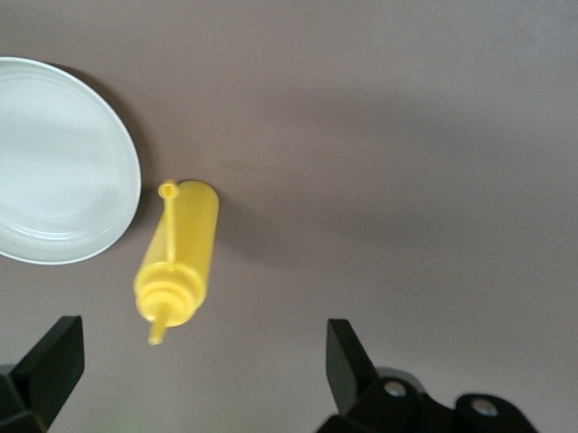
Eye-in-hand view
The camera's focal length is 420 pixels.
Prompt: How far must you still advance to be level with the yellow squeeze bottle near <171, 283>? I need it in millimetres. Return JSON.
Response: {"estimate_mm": 97}

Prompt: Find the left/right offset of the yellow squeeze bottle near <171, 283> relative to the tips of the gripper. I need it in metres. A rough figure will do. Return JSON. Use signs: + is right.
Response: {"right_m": -0.03}

